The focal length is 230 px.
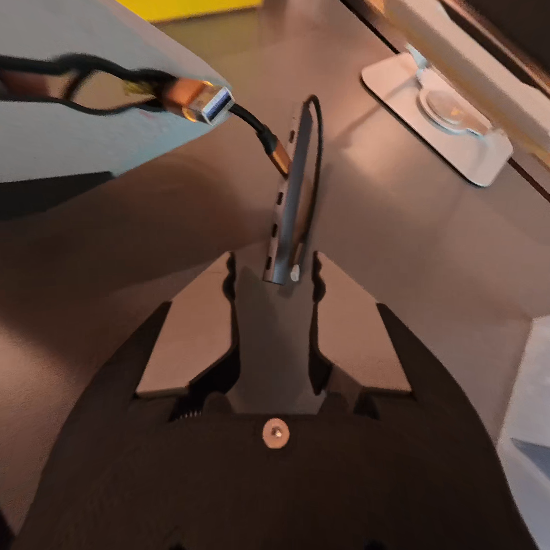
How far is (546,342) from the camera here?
20.4cm

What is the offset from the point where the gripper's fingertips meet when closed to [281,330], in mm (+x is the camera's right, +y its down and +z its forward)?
(5, 53, 9)

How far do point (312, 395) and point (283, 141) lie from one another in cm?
22.6

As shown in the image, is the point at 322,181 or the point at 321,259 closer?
the point at 321,259

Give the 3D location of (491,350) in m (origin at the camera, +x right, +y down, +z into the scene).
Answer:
(0.193, 0.067, 0.205)

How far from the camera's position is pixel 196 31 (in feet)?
0.83

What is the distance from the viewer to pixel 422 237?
0.766 feet

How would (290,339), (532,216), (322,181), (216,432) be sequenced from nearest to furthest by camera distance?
(216,432) → (290,339) → (322,181) → (532,216)

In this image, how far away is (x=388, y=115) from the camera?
0.977ft

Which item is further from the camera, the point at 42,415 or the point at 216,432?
the point at 42,415

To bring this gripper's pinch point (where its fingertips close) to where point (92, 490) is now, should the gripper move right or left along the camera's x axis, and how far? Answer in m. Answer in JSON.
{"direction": "left", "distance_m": 0.033}

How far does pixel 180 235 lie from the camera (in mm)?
167

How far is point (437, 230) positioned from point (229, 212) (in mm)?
217

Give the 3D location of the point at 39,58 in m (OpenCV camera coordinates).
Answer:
(-0.076, -0.070, 0.075)

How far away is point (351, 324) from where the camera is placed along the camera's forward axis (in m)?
0.08

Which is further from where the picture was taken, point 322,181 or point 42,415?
point 322,181

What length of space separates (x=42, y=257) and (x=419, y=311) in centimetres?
27.4

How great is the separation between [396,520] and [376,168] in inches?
11.08

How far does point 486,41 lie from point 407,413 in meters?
0.31

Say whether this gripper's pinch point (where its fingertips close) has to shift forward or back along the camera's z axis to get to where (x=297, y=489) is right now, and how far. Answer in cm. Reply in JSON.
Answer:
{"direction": "back", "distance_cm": 11.1}

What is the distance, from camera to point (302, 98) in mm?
262

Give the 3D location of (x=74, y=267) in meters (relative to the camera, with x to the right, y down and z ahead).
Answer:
(-0.122, -0.004, 0.141)

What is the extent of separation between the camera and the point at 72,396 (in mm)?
119

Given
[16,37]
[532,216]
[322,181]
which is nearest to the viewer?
[16,37]

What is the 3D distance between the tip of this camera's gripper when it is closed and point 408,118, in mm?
298

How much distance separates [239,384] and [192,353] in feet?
0.27

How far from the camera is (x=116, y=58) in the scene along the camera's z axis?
0.08 metres
